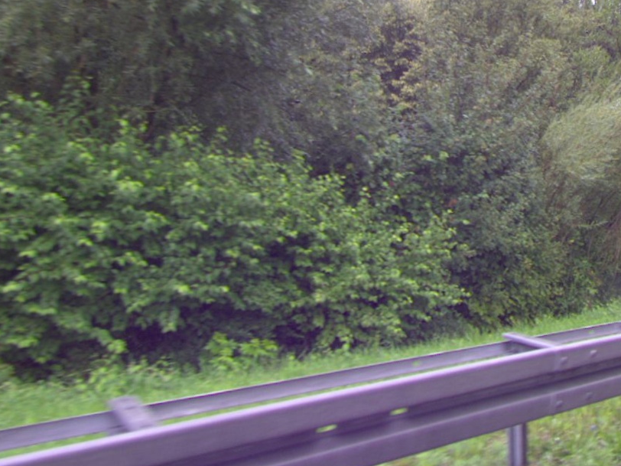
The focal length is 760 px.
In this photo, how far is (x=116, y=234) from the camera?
7674mm

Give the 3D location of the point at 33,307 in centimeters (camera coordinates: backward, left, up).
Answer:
(-725, 247, -64)

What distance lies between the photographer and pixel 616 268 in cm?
1243

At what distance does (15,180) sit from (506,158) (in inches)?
257

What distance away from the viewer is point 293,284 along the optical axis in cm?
874

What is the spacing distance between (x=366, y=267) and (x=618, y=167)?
5501 mm

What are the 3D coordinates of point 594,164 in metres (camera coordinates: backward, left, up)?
(-10.16, -3.95, 0.91)

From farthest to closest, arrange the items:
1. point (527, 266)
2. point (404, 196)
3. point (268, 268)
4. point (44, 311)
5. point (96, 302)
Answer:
point (527, 266), point (404, 196), point (268, 268), point (96, 302), point (44, 311)

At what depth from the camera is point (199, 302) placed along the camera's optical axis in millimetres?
8275

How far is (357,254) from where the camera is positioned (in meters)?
8.99

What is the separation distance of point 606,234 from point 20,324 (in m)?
9.23

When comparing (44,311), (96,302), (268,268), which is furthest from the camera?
(268,268)

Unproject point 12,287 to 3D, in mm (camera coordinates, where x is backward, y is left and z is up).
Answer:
(-7092, 2600, -449)

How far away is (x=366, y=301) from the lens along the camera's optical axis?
9466mm

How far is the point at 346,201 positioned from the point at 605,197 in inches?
229

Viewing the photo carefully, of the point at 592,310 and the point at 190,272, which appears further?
the point at 592,310

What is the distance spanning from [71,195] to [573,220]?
7764mm

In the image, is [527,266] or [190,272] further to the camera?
[527,266]

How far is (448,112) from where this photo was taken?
12055mm

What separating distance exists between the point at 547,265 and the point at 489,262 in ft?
4.69

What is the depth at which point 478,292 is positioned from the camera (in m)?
10.9

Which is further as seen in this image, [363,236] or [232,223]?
[363,236]

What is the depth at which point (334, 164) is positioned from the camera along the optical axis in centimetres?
1026
